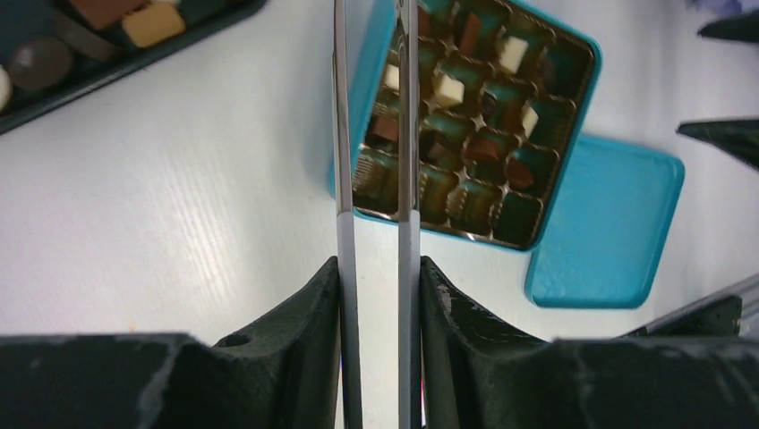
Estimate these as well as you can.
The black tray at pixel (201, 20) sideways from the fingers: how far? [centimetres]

11.8 centimetres to the left

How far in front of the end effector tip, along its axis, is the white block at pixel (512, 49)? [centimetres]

about 22.2 centimetres

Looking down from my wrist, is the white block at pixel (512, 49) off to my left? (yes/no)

no

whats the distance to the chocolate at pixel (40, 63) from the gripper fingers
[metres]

about 0.237 metres

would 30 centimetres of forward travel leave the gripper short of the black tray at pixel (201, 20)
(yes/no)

no

